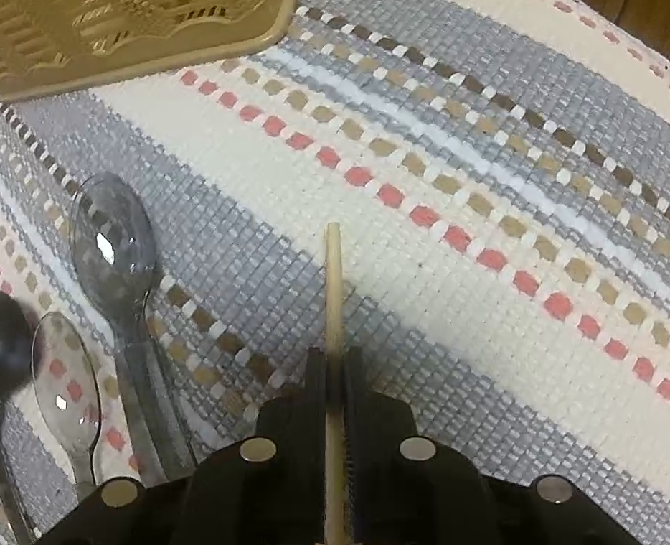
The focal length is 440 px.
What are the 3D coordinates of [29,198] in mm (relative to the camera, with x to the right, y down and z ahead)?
(-144, -34, 171)

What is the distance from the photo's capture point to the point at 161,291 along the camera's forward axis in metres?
0.148

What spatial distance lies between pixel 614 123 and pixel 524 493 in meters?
0.139

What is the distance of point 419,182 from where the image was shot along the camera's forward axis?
144 mm

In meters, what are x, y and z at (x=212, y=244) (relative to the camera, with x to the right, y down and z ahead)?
(-0.042, -0.010, 0.150)

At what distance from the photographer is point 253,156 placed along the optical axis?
15.5 centimetres

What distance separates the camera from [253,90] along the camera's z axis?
0.536ft

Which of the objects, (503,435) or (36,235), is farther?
(36,235)

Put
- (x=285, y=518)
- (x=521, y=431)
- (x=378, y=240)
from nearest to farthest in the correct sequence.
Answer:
1. (x=285, y=518)
2. (x=521, y=431)
3. (x=378, y=240)

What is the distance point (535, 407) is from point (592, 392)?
2.0cm

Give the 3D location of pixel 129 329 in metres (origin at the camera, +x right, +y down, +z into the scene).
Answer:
(-0.072, 0.020, 0.143)

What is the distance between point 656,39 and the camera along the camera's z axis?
29.1 centimetres

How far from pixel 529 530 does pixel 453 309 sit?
78 mm

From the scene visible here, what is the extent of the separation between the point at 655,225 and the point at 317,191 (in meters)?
0.122

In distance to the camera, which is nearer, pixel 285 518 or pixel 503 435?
pixel 285 518

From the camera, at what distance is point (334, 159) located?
15.0 cm

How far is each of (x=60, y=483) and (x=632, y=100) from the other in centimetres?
27.3

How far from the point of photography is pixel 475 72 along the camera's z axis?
0.151 meters

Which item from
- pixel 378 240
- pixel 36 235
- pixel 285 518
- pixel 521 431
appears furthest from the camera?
pixel 36 235

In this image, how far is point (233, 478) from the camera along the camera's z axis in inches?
2.77

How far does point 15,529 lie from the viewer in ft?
0.429

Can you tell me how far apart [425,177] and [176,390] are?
0.110 meters
